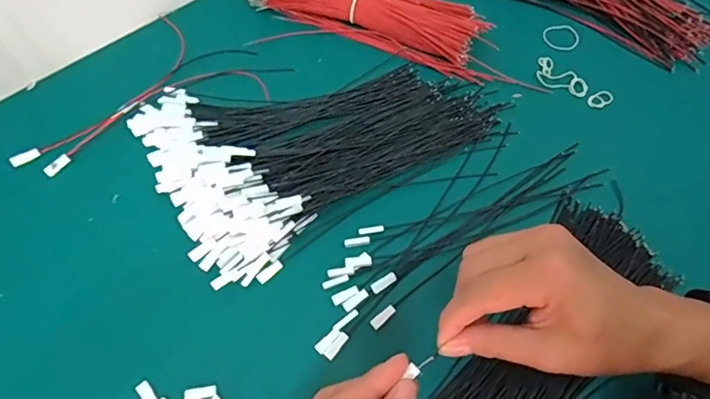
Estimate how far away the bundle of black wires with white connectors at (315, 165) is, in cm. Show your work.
Edges: (213, 290), (502, 104)
Real size ≈ 29.6 cm
Size in the image = √((502 − 213)² + (290 − 104)²) = 344 px
Focal length ≈ 520 px
Depth = focal length × real size / size in the image = 520 × 29.6 / 344 = 44.7 cm
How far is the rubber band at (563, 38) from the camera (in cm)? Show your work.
Edges: (542, 37), (579, 37)
Real size ≈ 3.9 cm
Size in the image = 579 − 542 = 37 px
Depth = focal length × real size / size in the image = 520 × 3.9 / 37 = 54.8 cm
